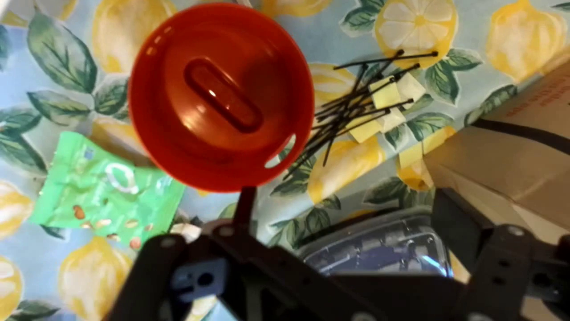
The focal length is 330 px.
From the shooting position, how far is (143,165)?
0.269 meters

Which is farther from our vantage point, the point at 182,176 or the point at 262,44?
the point at 262,44

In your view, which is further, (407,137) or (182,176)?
(407,137)

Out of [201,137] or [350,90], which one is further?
[350,90]

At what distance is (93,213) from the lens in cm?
25.7

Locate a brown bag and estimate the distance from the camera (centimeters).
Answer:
[512, 155], 26.3 centimeters

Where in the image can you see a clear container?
(378, 249)

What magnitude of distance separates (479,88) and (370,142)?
0.370 ft

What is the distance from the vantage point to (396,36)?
0.285m

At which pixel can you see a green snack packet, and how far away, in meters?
(115, 187), 0.255 meters

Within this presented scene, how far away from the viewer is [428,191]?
0.339 m

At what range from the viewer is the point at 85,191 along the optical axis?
0.250 m

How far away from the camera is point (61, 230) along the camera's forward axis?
0.275 m

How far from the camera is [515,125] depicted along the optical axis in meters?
0.287

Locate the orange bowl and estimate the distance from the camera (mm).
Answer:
(222, 151), 270 mm

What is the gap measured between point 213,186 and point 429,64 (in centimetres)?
22.0

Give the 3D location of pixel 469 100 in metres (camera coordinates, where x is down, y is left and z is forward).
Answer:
(-0.055, -0.166, 0.297)

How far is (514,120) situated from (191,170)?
0.926 feet

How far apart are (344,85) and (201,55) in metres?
0.124

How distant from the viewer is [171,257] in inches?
3.94

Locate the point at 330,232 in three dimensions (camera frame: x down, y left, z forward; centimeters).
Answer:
(7.2, -4.4, 32.9)
